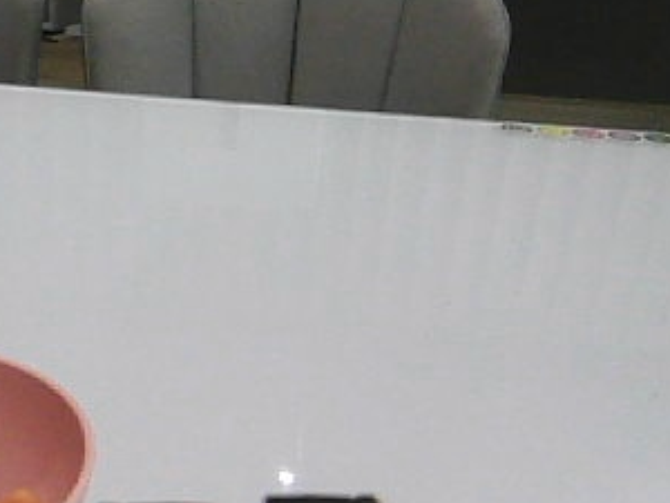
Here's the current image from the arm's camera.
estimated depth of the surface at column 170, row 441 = 449 mm
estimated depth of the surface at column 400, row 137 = 854 mm
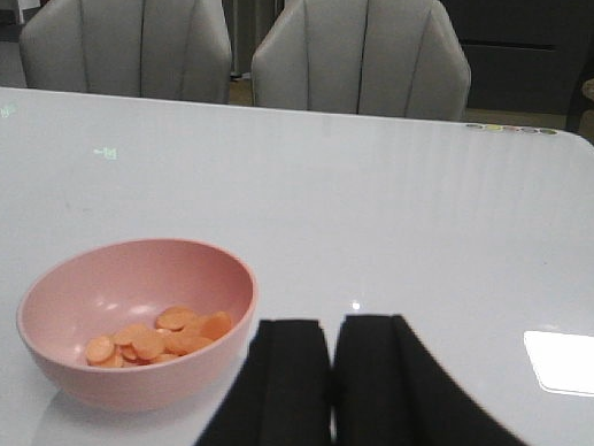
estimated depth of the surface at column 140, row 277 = 394 mm
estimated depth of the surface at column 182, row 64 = 1352 mm
